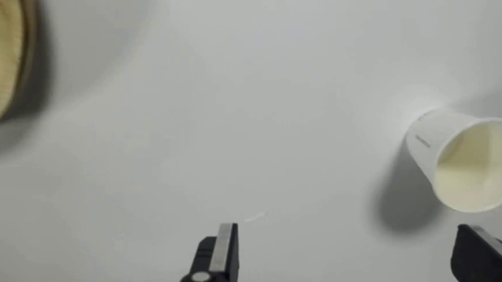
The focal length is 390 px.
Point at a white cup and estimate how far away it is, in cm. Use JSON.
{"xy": [470, 151], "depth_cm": 37.6}
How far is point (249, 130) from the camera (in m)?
0.382
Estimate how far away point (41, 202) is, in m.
0.402
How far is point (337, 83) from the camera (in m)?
0.369
